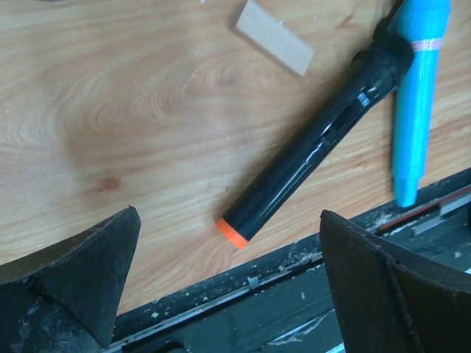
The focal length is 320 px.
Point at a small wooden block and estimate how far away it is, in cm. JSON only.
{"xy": [257, 26], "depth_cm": 25.8}
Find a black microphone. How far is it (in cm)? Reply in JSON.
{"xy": [379, 68], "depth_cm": 27.9}
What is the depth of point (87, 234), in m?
0.109
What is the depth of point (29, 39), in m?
0.213
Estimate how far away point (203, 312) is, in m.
0.312
